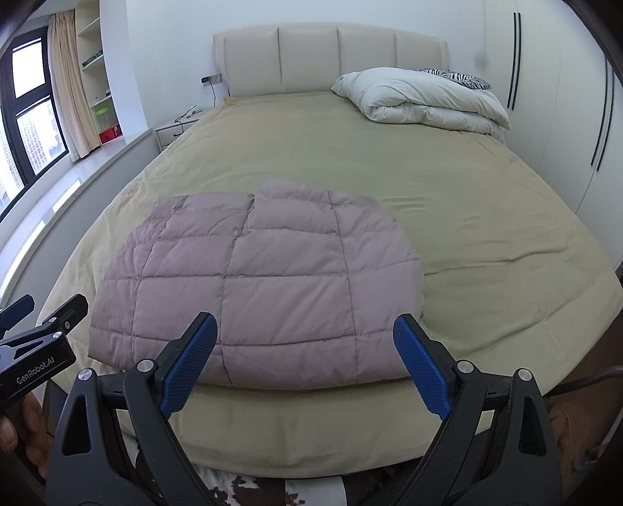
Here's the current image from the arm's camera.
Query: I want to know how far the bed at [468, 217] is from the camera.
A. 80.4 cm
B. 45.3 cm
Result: B. 45.3 cm
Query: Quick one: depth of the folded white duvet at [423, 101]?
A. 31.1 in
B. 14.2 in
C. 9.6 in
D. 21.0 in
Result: A. 31.1 in
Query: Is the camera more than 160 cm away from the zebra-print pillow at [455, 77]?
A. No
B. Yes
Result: A. No
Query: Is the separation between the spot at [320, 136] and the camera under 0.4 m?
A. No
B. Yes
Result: A. No
